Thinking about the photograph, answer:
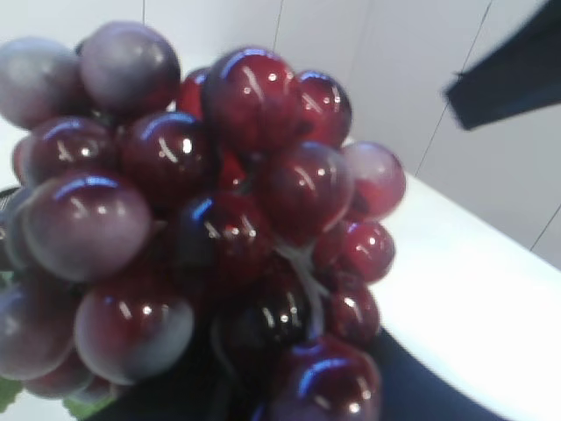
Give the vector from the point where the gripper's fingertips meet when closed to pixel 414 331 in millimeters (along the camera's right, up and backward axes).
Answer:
(141, -109, -345)

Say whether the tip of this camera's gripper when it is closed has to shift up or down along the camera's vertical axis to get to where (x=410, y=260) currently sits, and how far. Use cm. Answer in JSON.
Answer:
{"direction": "down", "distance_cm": 4.9}

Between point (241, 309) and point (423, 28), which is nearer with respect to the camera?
point (241, 309)

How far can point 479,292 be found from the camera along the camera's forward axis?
1.775ft

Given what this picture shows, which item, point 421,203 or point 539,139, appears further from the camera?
point 539,139

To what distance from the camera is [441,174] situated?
1.297 metres

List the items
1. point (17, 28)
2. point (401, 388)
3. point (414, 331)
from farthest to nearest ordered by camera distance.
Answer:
point (17, 28) > point (414, 331) > point (401, 388)

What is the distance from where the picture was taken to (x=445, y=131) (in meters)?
1.255

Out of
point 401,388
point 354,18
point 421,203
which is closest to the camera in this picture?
point 401,388

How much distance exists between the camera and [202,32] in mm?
1112

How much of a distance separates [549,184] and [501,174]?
0.385 feet

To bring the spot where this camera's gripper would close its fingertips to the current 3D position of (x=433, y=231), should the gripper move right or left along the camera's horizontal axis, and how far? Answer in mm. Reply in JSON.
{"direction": "right", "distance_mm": 222}

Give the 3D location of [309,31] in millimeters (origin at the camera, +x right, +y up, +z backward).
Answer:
(89, 503, -1318)

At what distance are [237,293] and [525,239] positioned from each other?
1233 millimetres

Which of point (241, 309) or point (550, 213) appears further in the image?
point (550, 213)

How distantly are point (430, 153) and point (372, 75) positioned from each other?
341mm

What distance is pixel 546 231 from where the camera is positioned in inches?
42.40

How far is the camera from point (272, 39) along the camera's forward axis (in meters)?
1.249

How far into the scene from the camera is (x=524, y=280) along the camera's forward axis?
0.583 meters

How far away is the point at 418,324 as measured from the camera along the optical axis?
475 millimetres

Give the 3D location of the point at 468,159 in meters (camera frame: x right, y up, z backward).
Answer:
(0.525, 0.104, -1.212)

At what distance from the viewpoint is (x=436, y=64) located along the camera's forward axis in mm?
1249

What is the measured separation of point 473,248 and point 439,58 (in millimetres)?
794

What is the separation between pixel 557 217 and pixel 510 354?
2.376 feet

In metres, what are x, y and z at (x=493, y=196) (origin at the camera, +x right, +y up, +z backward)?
(0.575, 0.001, -1.176)

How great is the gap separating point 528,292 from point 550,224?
609 millimetres

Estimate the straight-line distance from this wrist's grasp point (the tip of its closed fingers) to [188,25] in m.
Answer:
1.090
